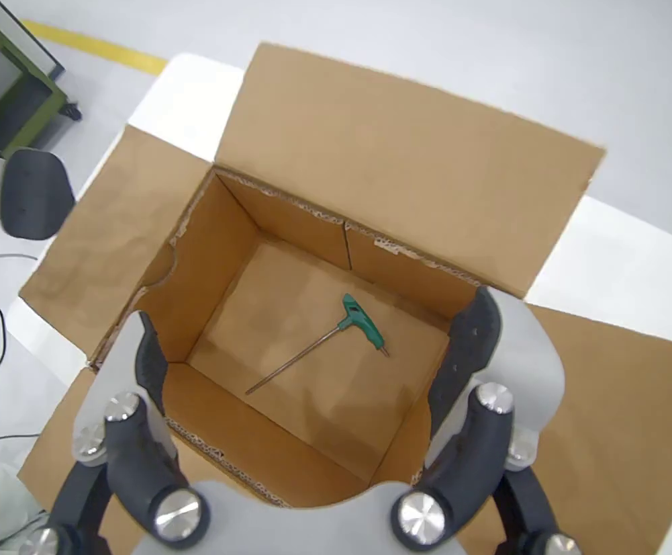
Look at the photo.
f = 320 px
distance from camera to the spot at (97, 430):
2.9 in
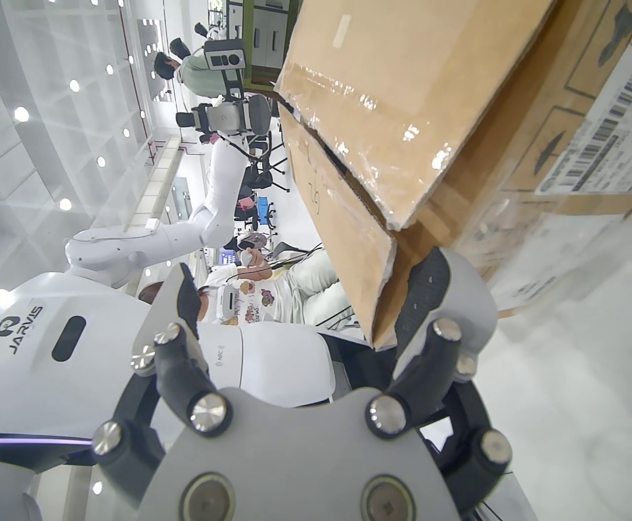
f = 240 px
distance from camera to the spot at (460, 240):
4.4 in
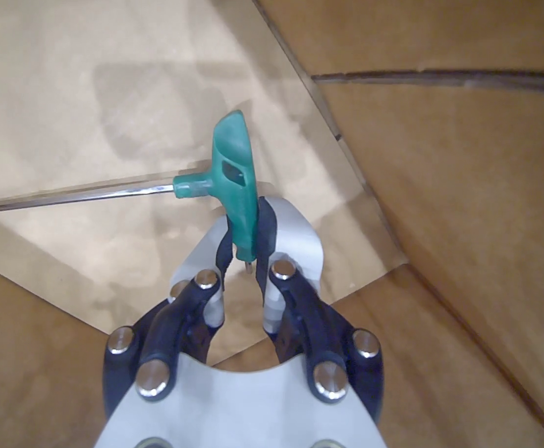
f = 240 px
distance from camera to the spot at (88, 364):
6.0 in
